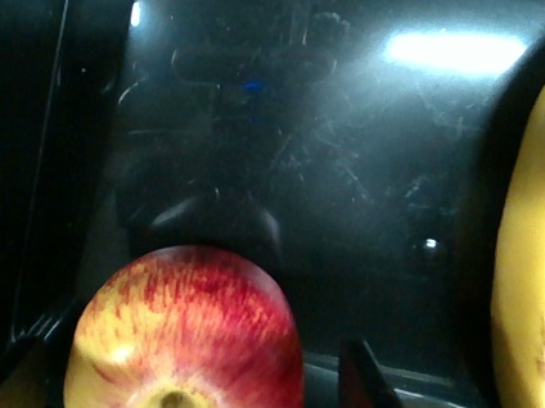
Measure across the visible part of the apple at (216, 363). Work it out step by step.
True size ≈ 6.5 cm
Edge pixels: (68, 363), (302, 363)
Size in pixels = 302 - 68 = 234 px
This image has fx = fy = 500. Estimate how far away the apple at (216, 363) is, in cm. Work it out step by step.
Distance from the camera = focal length · true size / size in pixels = 500 · 6.5 / 234 = 13.9 cm
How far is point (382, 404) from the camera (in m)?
0.115
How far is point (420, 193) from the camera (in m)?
0.179
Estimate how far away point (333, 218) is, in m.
0.184
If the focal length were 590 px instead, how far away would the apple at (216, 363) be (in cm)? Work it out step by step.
Distance from the camera = focal length · true size / size in pixels = 590 · 6.5 / 234 = 16.4 cm
